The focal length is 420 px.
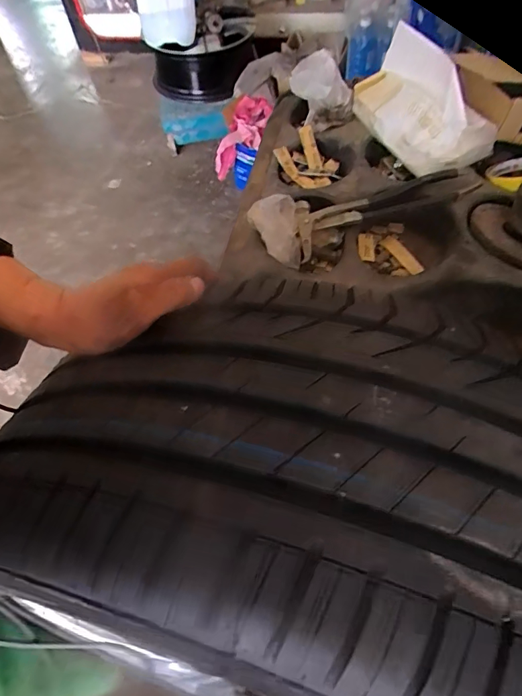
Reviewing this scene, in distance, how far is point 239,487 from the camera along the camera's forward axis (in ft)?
0.646

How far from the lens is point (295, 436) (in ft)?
0.697

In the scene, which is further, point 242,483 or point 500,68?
point 500,68

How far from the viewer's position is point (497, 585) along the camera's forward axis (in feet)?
0.573

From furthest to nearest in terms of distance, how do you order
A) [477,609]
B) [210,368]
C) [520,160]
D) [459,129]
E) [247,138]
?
1. [247,138]
2. [520,160]
3. [459,129]
4. [210,368]
5. [477,609]

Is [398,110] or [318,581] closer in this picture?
[318,581]

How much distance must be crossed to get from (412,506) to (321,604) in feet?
0.192

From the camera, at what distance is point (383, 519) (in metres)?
0.187

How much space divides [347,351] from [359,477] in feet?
0.263

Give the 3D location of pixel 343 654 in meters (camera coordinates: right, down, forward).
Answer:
(0.032, 0.118, 0.163)

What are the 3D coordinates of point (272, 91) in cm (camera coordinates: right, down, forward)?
(4.5, -105.0, 172.5)

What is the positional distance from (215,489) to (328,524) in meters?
0.054

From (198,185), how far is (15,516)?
1.741 metres

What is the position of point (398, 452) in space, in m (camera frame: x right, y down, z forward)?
(0.067, 0.052, 0.207)

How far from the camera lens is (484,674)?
0.160 m

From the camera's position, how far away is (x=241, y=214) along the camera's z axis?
1.810ft

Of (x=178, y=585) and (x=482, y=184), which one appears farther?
(x=482, y=184)

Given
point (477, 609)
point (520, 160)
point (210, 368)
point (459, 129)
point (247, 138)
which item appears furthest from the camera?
point (247, 138)

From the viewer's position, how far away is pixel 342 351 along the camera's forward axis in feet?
0.823

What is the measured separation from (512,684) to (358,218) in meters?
0.435

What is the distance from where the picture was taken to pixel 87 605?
19.9 cm

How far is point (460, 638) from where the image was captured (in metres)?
0.164

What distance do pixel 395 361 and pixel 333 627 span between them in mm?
139
